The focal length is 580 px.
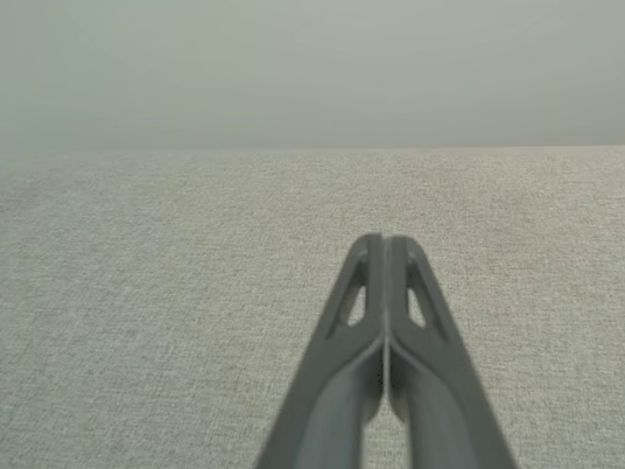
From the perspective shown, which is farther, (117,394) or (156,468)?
(117,394)

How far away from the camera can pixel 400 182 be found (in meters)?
0.39

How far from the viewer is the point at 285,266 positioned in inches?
12.66

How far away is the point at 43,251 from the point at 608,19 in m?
0.53

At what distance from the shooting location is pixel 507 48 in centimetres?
57.2

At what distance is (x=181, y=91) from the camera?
2.340ft

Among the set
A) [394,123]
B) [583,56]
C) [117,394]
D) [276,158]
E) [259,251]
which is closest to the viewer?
[117,394]

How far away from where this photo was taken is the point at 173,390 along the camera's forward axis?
26.3 centimetres

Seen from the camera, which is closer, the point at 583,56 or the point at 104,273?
the point at 104,273

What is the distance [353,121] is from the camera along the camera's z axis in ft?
2.21

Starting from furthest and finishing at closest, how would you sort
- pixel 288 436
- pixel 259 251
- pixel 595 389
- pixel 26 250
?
pixel 26 250
pixel 259 251
pixel 595 389
pixel 288 436

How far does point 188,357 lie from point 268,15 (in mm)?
456

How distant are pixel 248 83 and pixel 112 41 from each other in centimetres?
17.4

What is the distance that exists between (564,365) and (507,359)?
24mm

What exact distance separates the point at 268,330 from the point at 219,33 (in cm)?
46.8

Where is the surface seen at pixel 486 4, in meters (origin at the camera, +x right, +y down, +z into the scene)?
(0.176, -0.233, 0.552)

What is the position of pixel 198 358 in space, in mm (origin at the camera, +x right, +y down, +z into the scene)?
(-52, 57, 275)

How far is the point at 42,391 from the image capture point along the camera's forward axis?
274 millimetres

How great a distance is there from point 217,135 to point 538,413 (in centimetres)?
58.8

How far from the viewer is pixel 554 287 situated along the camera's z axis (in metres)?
0.28

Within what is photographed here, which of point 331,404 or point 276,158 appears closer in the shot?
point 331,404

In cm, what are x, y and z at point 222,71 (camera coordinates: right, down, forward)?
(-10.6, -19.3, 68.1)

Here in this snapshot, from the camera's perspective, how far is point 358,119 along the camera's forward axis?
2.195 feet
